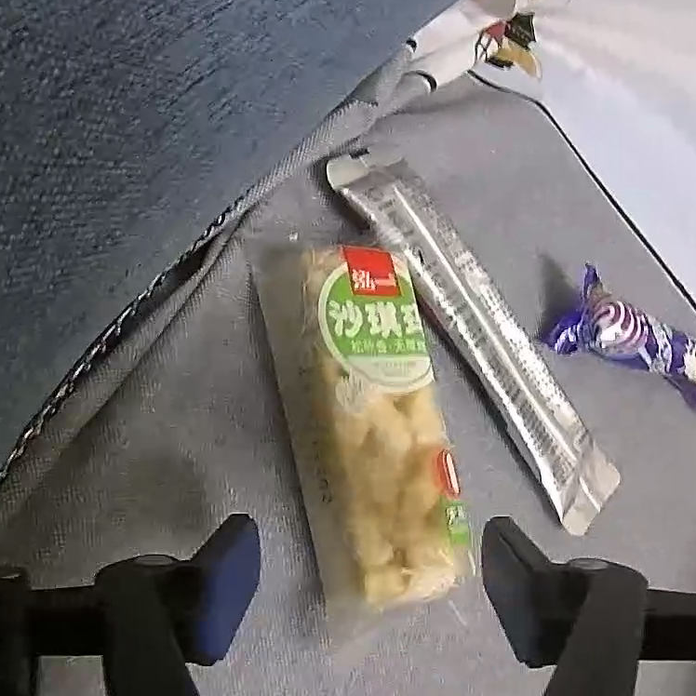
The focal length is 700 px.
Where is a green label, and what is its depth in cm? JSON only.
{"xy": [371, 414], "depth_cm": 16.1}
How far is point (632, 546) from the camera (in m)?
0.270
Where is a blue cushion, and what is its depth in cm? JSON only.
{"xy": [22, 70], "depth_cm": 5.4}
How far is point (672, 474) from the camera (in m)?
0.299
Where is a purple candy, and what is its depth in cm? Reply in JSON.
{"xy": [641, 340], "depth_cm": 28.0}
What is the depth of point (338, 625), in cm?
19.2
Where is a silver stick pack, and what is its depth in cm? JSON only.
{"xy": [469, 330], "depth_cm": 24.4}
